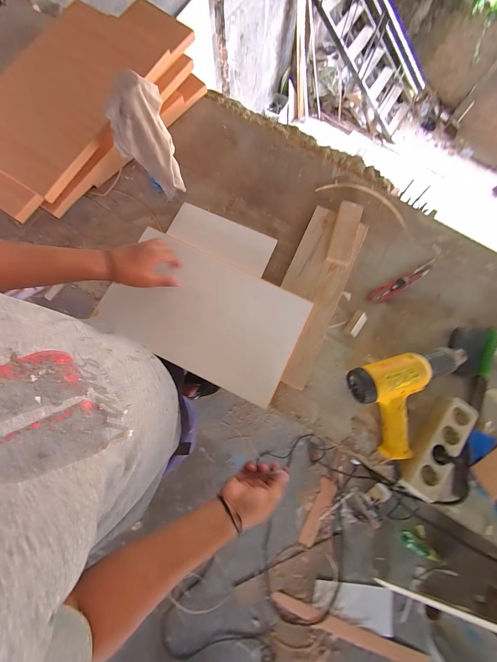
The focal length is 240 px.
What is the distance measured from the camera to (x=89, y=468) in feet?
0.677

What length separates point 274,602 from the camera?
3.655 ft

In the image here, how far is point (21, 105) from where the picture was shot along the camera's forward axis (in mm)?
492

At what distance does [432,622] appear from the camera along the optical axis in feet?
3.544

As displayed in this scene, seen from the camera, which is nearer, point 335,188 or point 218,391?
point 335,188

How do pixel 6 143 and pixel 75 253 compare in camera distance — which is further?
pixel 6 143

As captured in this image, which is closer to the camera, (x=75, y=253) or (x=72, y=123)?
(x=75, y=253)

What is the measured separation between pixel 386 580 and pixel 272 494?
125.7cm

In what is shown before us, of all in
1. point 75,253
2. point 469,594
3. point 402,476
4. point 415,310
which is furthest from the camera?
point 469,594

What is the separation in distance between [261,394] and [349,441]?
21.0 centimetres

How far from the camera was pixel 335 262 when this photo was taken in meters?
0.544

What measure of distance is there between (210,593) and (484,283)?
5.256 feet

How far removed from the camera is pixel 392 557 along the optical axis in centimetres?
116.2

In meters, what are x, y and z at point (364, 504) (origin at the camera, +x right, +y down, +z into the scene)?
(0.556, 0.830, 1.152)

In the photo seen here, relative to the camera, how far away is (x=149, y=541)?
1.151ft

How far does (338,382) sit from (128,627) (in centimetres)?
48.0

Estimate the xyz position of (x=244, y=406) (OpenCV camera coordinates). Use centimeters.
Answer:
(-2.2, 39.8, 127.2)

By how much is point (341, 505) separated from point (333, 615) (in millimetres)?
451

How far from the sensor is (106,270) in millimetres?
384

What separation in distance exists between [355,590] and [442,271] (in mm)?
1473

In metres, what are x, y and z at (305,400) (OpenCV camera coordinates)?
(0.121, 0.149, 0.514)

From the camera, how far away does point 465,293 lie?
0.577 m

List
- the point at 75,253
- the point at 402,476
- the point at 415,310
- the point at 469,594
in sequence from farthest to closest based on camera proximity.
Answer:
1. the point at 469,594
2. the point at 415,310
3. the point at 402,476
4. the point at 75,253
